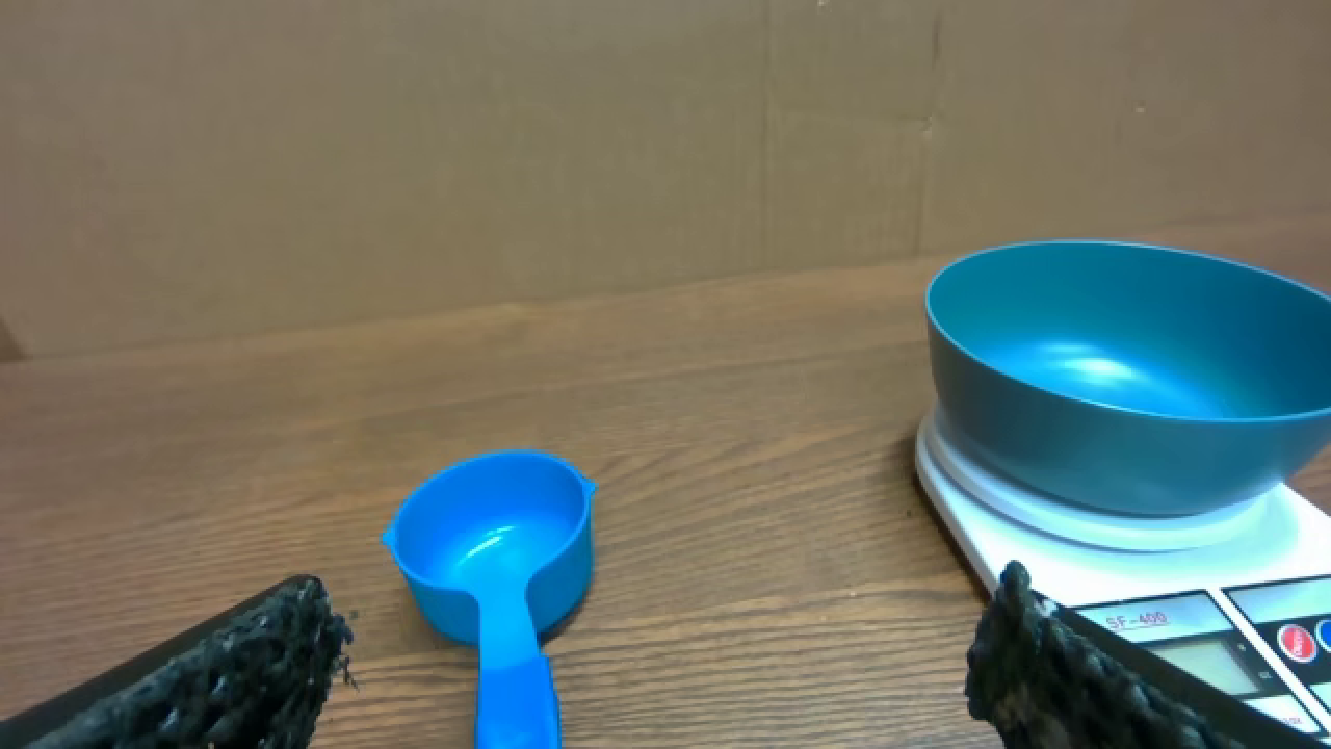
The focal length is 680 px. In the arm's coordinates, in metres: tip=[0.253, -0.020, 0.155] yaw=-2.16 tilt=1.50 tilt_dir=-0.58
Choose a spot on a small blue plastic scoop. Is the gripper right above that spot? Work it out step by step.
Small blue plastic scoop: at (487, 539)
Spot straight below the gripper: below the picture
Error right in the picture: about -0.098 m
Error up in the picture: about 0.180 m
Picture right, in the arm's axes = (cos(yaw), sin(yaw)) = (cos(-2.16), sin(-2.16)) = (-0.556, -0.831)
Picture up, in the arm's axes = (-sin(yaw), cos(yaw)) = (0.831, -0.556)
Move = error right * picture right + error up * picture up = -0.098 * (-0.556, -0.831) + 0.180 * (0.831, -0.556) = (0.204, -0.019) m
Target = tip + move = (0.253, -0.020) + (0.204, -0.019) = (0.457, -0.039) m
Distance to move = sqrt(0.204^2 + (-0.019)^2) = 0.205 m
Lined up (within 0.02 m)? 0.205 >= 0.02, so no
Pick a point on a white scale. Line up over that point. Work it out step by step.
White scale: at (1203, 583)
Spot straight below the gripper: below the picture
Error right in the picture: about 0.203 m
Error up in the picture: about 0.123 m
Picture right, in the arm's axes = (cos(yaw), sin(yaw)) = (cos(-2.16), sin(-2.16)) = (-0.556, -0.831)
Picture up, in the arm's axes = (-sin(yaw), cos(yaw)) = (0.831, -0.556)
Move = error right * picture right + error up * picture up = 0.203 * (-0.556, -0.831) + 0.123 * (0.831, -0.556) = (-0.011, -0.237) m
Target = tip + move = (0.253, -0.020) + (-0.011, -0.237) = (0.242, -0.257) m
Distance to move = sqrt((-0.011)^2 + (-0.237)^2) = 0.237 m
Lined up to begin with (within 0.02 m)? 0.237 >= 0.02, so no
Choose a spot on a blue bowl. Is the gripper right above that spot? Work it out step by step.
Blue bowl: at (1130, 356)
Spot straight below the gripper: below the picture
Error right in the picture: about 0.237 m
Error up in the picture: about 0.246 m
Picture right, in the arm's axes = (cos(yaw), sin(yaw)) = (cos(-2.16), sin(-2.16)) = (-0.556, -0.831)
Picture up, in the arm's axes = (-sin(yaw), cos(yaw)) = (0.831, -0.556)
Move = error right * picture right + error up * picture up = 0.237 * (-0.556, -0.831) + 0.246 * (0.831, -0.556) = (0.073, -0.334) m
Target = tip + move = (0.253, -0.020) + (0.073, -0.334) = (0.326, -0.354) m
Distance to move = sqrt(0.073^2 + (-0.334)^2) = 0.342 m
Lined up (within 0.02 m)? 0.342 >= 0.02, so no
